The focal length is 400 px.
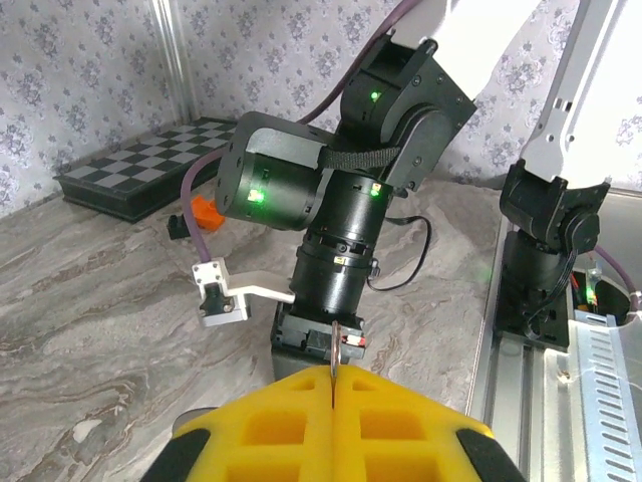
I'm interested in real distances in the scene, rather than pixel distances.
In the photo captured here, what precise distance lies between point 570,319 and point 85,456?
477 mm

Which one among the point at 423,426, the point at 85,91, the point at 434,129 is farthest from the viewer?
the point at 85,91

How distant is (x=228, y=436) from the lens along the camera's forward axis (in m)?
0.06

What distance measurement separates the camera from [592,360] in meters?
0.38

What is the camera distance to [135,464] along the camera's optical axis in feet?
1.00

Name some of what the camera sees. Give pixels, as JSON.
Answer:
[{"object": "keyring", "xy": [334, 353]}]

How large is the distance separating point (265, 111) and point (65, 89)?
374mm

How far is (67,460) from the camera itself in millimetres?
308

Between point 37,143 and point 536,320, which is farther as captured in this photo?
point 37,143

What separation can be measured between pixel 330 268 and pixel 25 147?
2.128ft

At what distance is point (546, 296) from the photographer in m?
0.42

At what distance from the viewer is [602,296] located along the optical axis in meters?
0.45

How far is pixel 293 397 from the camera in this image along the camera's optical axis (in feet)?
0.24

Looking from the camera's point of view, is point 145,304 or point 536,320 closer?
point 536,320

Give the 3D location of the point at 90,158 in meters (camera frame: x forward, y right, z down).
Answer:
(0.760, -0.458, -0.163)

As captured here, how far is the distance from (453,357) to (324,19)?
629 mm

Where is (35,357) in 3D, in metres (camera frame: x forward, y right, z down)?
(0.392, -0.292, 0.117)

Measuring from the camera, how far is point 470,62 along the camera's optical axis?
0.25 metres
